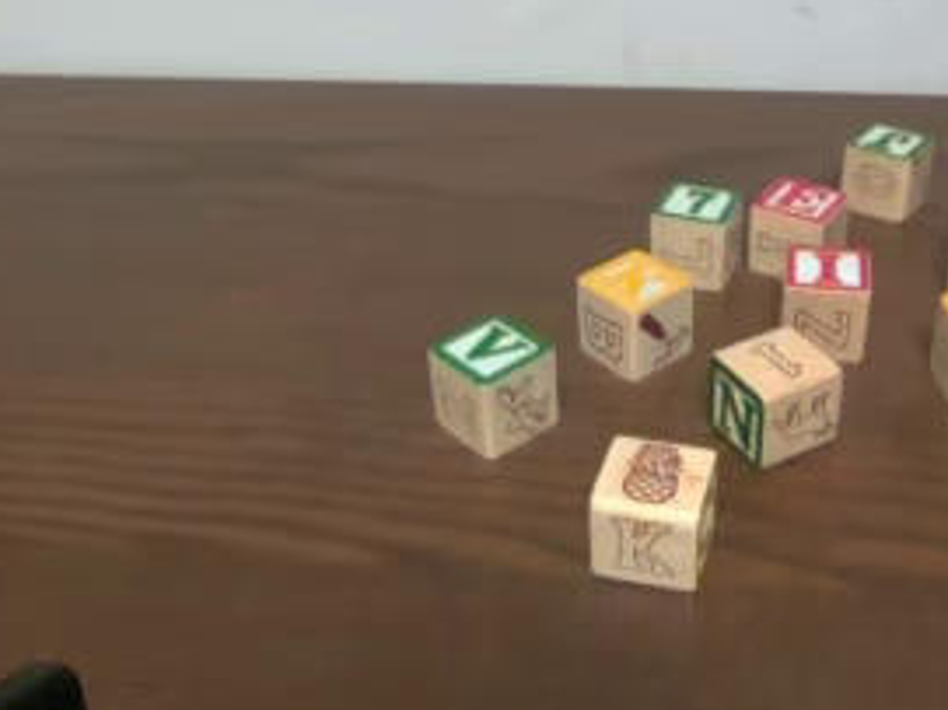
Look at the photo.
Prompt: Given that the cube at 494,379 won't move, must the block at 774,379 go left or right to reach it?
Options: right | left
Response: left

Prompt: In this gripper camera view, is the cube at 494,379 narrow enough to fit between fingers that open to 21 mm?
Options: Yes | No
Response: No

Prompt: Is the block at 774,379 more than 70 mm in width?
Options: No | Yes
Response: No

